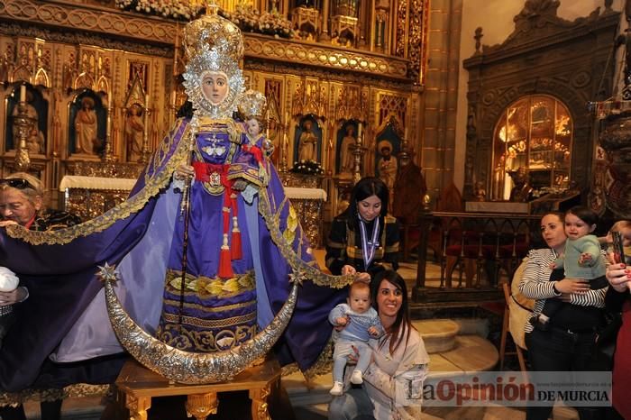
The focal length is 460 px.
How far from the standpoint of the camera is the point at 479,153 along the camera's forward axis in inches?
430

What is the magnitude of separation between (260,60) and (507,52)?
5.45m

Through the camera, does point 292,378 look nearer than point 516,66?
Yes

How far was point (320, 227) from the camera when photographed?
7.63 m

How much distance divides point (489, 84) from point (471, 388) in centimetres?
834

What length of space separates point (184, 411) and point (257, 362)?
2.24 feet

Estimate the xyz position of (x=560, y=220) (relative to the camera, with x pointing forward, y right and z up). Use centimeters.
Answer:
(313, 167, -7)

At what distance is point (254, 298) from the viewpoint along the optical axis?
306cm

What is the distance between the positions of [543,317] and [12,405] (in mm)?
3352

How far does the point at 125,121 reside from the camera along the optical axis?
9102 mm

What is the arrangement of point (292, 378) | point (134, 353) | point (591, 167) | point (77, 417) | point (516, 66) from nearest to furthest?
point (134, 353) < point (77, 417) < point (292, 378) < point (591, 167) < point (516, 66)

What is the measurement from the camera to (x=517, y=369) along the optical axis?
4.99 metres

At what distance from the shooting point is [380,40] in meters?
11.2

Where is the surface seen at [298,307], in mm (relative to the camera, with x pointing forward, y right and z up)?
(3297, -120, -702)

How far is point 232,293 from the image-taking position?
290 centimetres

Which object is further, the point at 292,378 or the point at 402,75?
the point at 402,75

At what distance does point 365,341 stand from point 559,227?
1528 millimetres

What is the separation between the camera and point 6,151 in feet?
27.4

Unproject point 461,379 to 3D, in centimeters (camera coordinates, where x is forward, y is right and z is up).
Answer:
(443, 140, -164)

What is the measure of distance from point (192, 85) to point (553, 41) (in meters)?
8.78

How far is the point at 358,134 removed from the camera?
405 inches

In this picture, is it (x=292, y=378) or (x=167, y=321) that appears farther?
(x=292, y=378)

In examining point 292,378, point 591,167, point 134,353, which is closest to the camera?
point 134,353
